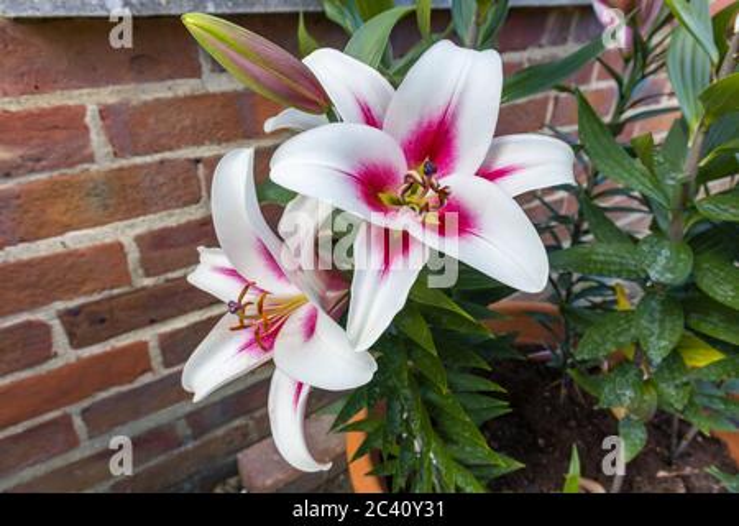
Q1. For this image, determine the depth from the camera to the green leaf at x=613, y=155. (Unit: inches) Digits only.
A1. 20.3

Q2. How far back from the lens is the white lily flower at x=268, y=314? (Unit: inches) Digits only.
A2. 19.2

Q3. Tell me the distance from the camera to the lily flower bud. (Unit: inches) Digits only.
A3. 17.3

